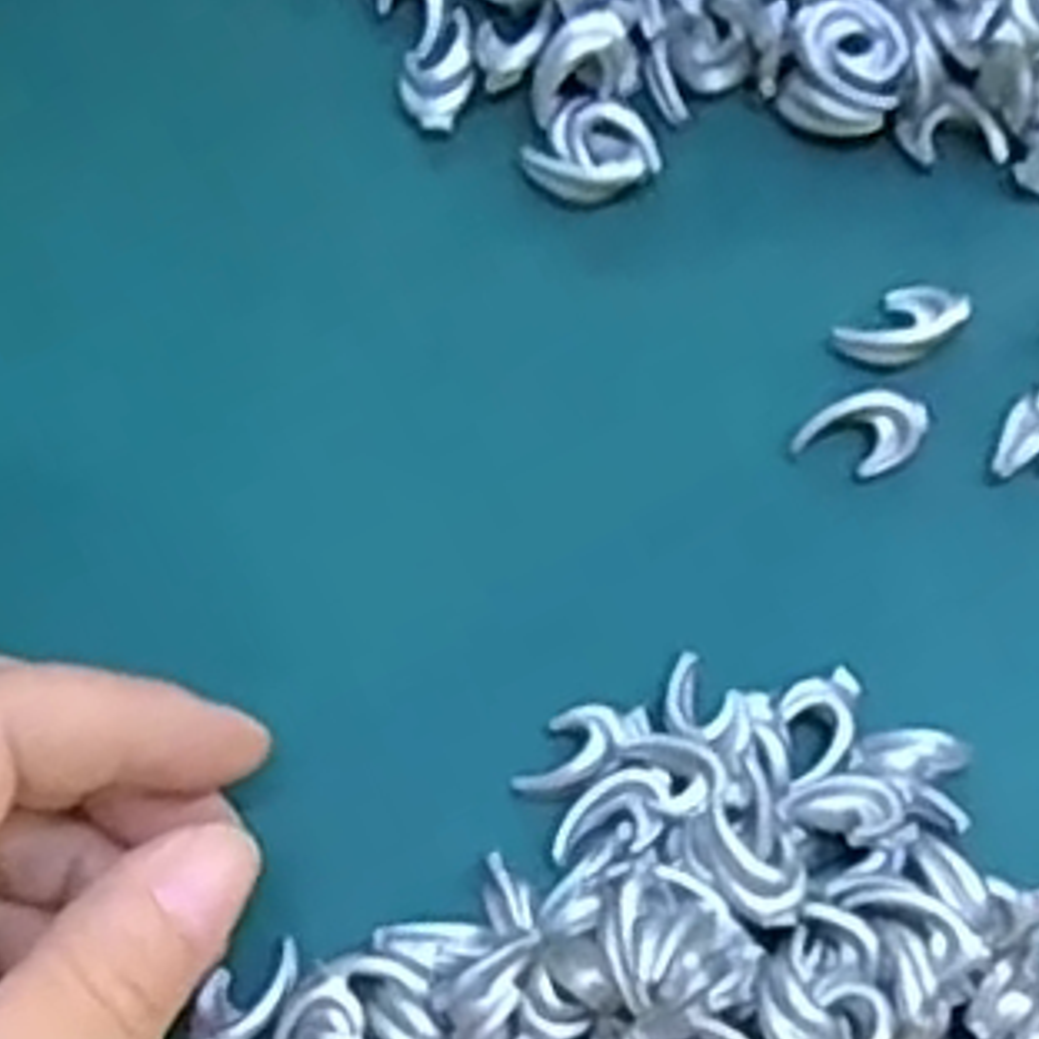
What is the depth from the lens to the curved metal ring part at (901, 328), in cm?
29.4
